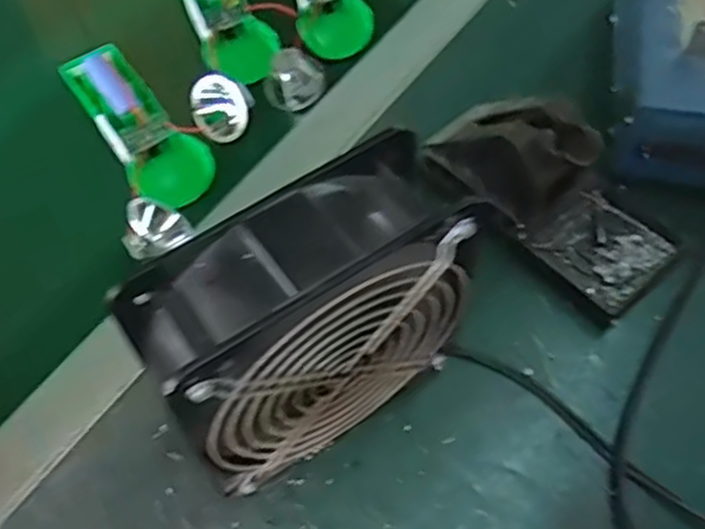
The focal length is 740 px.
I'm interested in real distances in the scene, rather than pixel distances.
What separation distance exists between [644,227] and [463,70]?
158mm

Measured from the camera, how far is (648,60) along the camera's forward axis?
0.427m

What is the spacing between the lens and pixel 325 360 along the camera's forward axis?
0.314 m

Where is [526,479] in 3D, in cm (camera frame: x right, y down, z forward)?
(8.9, 11.1, 38.0)

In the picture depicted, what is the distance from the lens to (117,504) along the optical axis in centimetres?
37.2

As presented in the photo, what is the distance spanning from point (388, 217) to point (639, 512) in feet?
0.641

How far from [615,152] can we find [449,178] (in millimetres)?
98

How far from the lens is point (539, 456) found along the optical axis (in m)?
0.387

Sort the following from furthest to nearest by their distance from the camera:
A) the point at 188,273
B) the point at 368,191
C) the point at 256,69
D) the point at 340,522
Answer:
the point at 256,69 → the point at 340,522 → the point at 368,191 → the point at 188,273

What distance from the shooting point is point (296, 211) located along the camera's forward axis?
0.289m

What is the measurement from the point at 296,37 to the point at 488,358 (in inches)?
10.10

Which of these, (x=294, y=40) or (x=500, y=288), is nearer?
(x=500, y=288)

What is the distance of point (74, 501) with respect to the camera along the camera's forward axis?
0.371 meters

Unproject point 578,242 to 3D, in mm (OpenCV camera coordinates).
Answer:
(133, -13, 445)

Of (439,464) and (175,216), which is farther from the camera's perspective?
(175,216)

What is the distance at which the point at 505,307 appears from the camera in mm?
429

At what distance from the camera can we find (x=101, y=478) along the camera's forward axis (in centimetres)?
37.7

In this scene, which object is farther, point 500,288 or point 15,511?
point 500,288

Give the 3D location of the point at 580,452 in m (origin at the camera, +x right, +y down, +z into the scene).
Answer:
(0.119, 0.098, 0.387)

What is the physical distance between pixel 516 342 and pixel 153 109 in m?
0.278

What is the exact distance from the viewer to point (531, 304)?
431 mm

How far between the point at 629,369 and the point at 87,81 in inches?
15.48

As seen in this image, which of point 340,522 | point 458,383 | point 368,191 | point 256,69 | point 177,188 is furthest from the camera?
point 256,69
